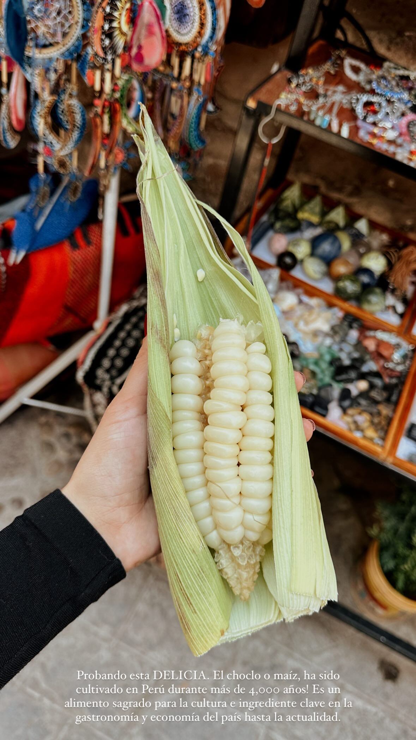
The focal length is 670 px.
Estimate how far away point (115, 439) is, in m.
0.398
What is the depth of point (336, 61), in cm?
50.3
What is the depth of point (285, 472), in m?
0.341
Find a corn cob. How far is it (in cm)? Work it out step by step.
Location: (190, 390)
Edges: (146, 112), (260, 627)
Size in the image = √((260 - 146)² + (627 - 112)²) = 527 px
Physical size ≈ 27.5 cm
Distance = focal length × physical size / size in the image = 670 × 27.5 / 527 = 35.0 cm
